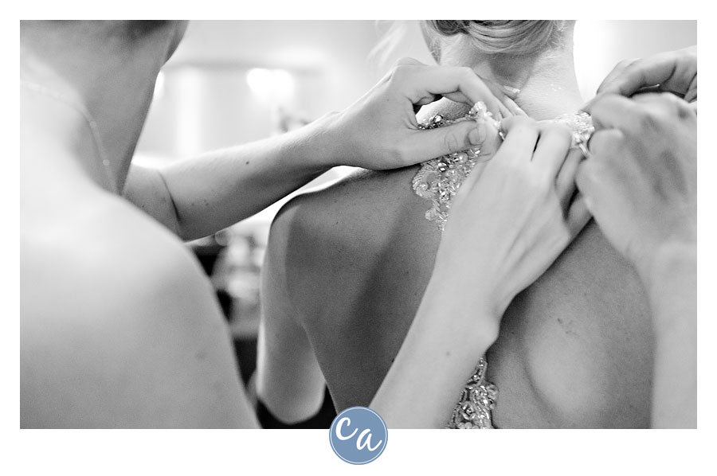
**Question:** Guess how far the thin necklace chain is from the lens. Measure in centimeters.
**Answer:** Approximately 67.5cm.

